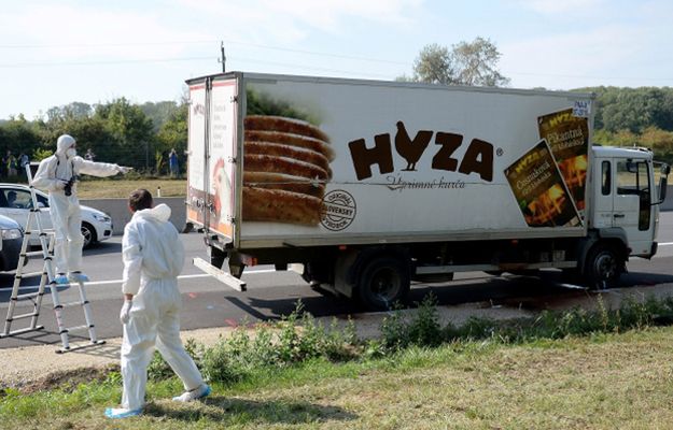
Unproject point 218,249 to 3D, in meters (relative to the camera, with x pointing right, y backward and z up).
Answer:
(-1.74, -10.82, -0.52)

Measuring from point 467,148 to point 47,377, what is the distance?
6.79 m

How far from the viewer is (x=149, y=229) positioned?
6.01m

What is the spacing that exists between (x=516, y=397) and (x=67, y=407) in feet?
12.5

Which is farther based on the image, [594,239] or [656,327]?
[594,239]

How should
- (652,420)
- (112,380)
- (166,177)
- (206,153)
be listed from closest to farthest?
(652,420)
(112,380)
(206,153)
(166,177)

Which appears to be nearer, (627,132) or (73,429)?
(73,429)

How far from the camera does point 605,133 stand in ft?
192

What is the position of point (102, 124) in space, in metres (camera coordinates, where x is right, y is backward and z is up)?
(-12.79, -40.22, 4.98)

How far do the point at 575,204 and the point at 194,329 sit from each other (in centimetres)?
665

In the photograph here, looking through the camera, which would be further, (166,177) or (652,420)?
(166,177)

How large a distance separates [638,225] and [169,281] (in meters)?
9.71

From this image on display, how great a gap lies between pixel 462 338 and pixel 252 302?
403 centimetres

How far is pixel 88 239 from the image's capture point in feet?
57.1

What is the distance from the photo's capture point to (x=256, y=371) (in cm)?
719

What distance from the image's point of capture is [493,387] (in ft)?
21.8

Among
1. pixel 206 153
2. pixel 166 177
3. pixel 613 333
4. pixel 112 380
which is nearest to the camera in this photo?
pixel 112 380

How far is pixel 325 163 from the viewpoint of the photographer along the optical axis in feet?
33.7

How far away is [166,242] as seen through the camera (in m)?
6.06

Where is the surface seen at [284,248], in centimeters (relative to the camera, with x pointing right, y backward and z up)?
(-73, -1032, -48)

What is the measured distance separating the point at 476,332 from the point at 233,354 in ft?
9.95

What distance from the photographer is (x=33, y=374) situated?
7.40 meters

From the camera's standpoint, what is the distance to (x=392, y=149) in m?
10.7
